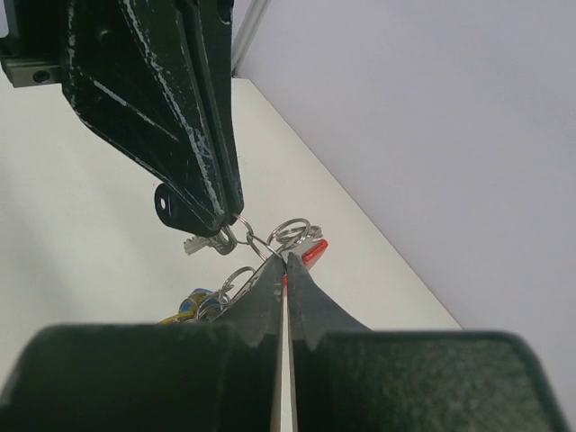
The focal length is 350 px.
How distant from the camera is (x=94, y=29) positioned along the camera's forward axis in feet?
0.41

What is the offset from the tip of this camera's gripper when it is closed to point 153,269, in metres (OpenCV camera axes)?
(-0.176, 0.047, 0.309)

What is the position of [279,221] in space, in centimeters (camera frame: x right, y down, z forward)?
(-1.7, 0.2, 64.1)

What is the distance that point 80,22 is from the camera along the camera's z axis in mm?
121

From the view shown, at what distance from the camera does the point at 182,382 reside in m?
0.03

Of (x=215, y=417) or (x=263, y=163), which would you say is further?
(x=263, y=163)

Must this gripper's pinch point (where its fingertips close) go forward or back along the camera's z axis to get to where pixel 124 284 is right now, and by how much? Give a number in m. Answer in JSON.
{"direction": "forward", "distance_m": 0.277}

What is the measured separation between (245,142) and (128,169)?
0.887 ft

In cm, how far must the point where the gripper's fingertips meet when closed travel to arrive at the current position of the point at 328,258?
50.5

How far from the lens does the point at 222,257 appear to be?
0.53 meters

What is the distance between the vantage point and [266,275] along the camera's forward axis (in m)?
0.12

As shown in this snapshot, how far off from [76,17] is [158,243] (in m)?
0.40

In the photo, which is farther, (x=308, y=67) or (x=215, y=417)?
(x=308, y=67)

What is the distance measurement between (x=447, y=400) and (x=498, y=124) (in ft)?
2.26

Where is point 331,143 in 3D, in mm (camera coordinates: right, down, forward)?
(100, -180, 821)

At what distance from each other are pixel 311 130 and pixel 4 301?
674mm

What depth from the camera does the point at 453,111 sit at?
638 mm

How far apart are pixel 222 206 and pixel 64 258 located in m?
0.36

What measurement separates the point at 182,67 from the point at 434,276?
28.31 inches

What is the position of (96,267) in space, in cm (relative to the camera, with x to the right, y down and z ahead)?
(-23.3, 5.7, 42.3)

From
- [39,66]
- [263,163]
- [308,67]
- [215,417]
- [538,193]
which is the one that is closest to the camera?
[215,417]

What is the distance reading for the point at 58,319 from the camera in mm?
368

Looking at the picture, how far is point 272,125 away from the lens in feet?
2.79

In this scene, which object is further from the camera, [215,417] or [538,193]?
[538,193]

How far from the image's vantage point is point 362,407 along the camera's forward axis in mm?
30

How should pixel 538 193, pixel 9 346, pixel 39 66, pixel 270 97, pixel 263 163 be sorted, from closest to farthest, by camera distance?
pixel 39 66
pixel 9 346
pixel 538 193
pixel 263 163
pixel 270 97

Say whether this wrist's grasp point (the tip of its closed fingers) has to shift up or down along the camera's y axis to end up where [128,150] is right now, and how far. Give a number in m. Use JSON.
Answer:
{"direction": "up", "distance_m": 0.047}
